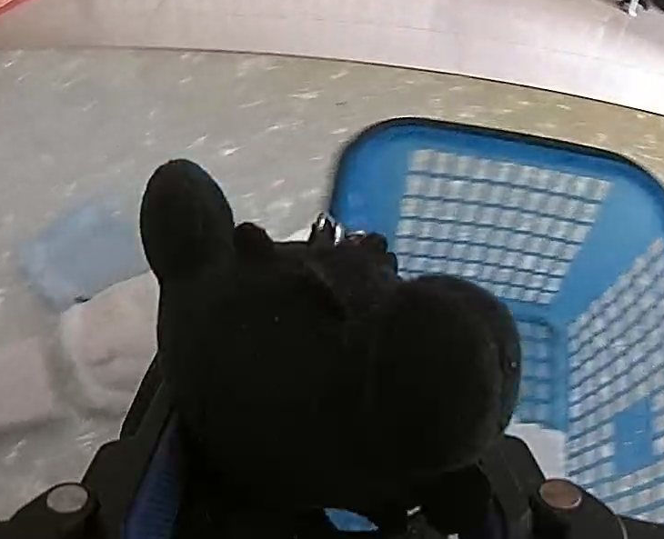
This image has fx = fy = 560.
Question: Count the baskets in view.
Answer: One basket.

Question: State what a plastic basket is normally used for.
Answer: It is used for holding and carrying things.

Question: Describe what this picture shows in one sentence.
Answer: A gripper holds a fuzzy black plush toy beside a blue plastic basket on a pale speckled surface, with some blurry pale items lying to the left.

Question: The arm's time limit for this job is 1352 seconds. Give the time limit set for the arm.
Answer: 1352 seconds

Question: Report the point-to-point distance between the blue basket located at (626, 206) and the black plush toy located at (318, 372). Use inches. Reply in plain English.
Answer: From the blue basket located at (626, 206) to the black plush toy located at (318, 372) it is 9.8 inches.

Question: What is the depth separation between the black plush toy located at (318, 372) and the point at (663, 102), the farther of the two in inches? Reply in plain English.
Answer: Subtracting the depth of the black plush toy located at (318, 372) from that of the point at (663, 102) gives 42.7 inches.

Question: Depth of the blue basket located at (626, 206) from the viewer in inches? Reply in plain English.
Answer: The distance between the lens and the blue basket located at (626, 206) is 10.5 inches.

